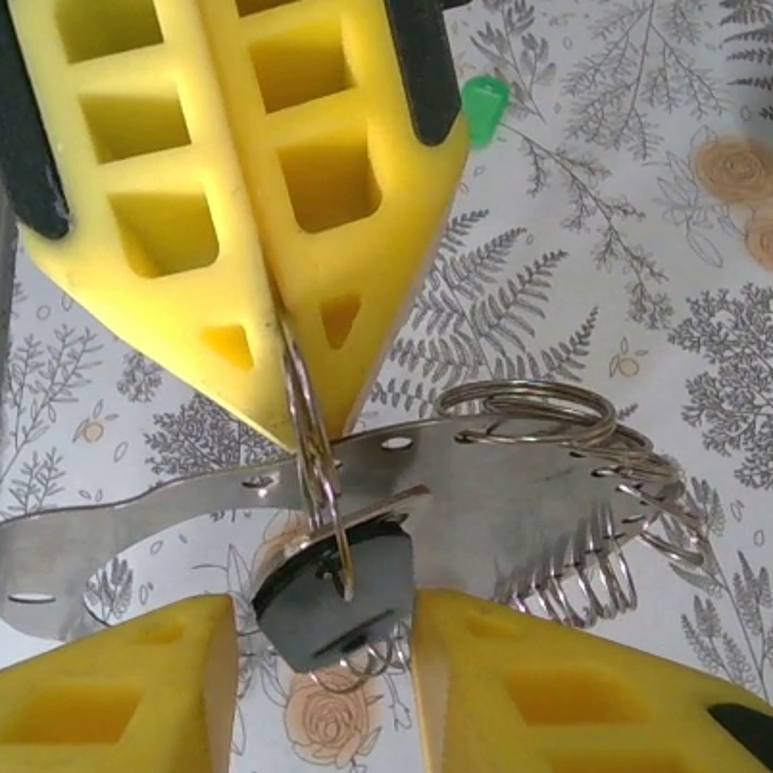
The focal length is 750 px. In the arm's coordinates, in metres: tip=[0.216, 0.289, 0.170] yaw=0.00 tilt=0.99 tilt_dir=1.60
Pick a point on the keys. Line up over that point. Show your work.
Keys: pixel (325, 606)
Going straight down, the gripper lands at: (328, 648)
Error right in the image ≈ 0.000 m
Error up in the image ≈ 0.004 m
Image right, in the arm's axes = (cos(yaw), sin(yaw)) = (cos(0.00), sin(0.00)) = (1.000, 0.000)
Image up, in the arm's axes = (-sin(yaw), cos(yaw)) = (0.000, 1.000)
Move = error right × image right + error up × image up = 0.000 × (1.000, 0.000) + 0.004 × (0.000, 1.000) = (0.000, 0.004) m
New position = tip + move = (0.216, 0.289) + (0.000, 0.004) = (0.216, 0.293) m
Distance to move = √(0.000² + 0.004²) = 0.004 m
Already lined up (within 0.02 m)? 0.004 < 0.02, so yes
